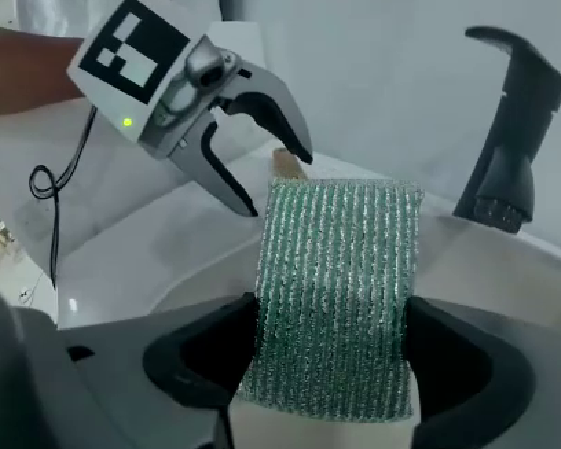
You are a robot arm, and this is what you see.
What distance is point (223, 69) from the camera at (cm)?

Its depth is about 12.3 centimetres.

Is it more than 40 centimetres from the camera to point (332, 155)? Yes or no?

No

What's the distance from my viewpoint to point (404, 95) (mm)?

Depth: 190 millimetres.

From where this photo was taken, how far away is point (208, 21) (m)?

0.283 metres, roughly.

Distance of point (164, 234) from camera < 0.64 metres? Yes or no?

Yes

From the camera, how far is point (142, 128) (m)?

The depth is 0.118 metres.

